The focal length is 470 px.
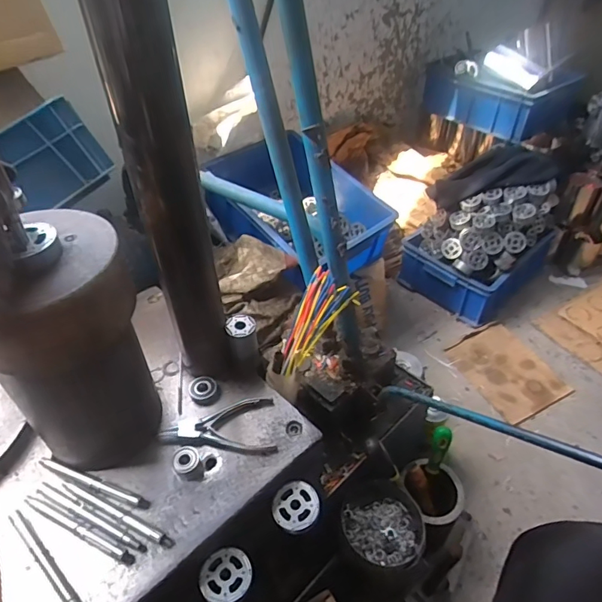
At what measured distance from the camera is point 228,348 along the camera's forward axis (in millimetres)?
591

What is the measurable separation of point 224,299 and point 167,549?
0.417 meters

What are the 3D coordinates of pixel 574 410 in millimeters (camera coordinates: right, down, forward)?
(626, 251, 1064)

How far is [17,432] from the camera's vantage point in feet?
1.763

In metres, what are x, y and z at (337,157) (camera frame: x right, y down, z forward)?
(0.123, -0.477, 1.550)

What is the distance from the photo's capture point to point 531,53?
143.4 centimetres

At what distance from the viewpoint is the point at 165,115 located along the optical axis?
0.400 m

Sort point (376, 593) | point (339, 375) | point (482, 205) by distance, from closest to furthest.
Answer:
1. point (339, 375)
2. point (376, 593)
3. point (482, 205)

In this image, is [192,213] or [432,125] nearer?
[192,213]

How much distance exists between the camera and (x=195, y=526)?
1.557 ft

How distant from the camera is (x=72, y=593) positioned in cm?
42.9

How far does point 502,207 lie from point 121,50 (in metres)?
1.051

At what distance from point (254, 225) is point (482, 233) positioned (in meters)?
0.579

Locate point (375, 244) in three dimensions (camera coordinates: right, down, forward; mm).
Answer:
(175, -133, 1092)

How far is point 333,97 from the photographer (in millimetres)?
1440

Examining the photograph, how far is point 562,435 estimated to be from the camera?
3.402 feet

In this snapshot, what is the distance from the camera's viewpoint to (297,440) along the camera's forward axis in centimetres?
54.5

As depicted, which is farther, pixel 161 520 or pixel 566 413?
pixel 566 413

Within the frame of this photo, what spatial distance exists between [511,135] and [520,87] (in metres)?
0.137

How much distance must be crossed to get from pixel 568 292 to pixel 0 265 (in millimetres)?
1486

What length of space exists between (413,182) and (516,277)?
446 mm

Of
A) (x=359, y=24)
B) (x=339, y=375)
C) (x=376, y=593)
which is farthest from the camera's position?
(x=359, y=24)

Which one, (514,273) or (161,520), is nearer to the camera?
(161,520)
